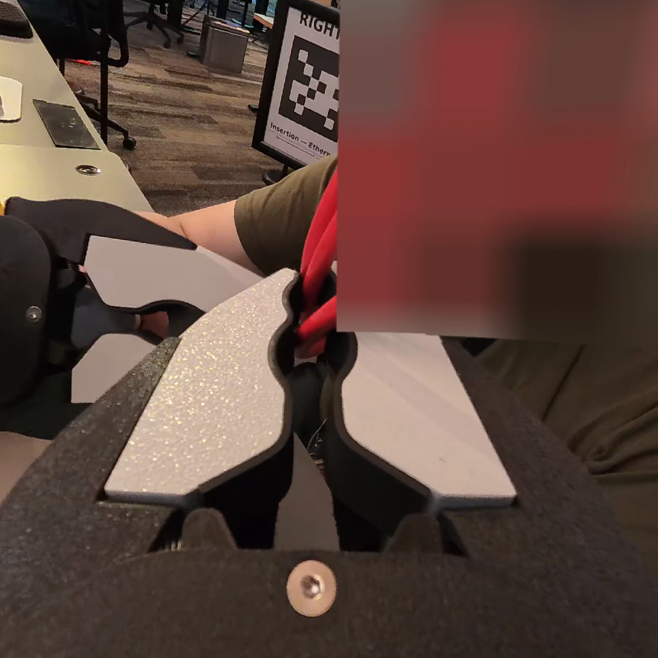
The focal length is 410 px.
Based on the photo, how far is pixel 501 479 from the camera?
0.069 m

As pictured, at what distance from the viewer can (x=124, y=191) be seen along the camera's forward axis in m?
0.637

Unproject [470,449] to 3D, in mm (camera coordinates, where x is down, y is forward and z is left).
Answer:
(20, 74, -24)

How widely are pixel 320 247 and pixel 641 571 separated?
0.087 m

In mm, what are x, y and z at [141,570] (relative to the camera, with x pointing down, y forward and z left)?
(29, 52, 23)

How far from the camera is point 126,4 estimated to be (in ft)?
13.682

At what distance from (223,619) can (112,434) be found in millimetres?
38

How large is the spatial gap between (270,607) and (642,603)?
47mm

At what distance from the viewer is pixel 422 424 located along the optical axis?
0.254ft

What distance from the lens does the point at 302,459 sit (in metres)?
0.412

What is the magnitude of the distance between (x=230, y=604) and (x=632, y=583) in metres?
0.052

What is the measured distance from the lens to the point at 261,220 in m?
0.434

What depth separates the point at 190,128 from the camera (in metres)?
2.647

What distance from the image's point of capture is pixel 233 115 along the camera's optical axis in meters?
3.087

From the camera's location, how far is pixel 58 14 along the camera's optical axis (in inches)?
60.46

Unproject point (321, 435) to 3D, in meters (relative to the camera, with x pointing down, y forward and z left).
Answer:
(0.132, 0.537, 0.012)
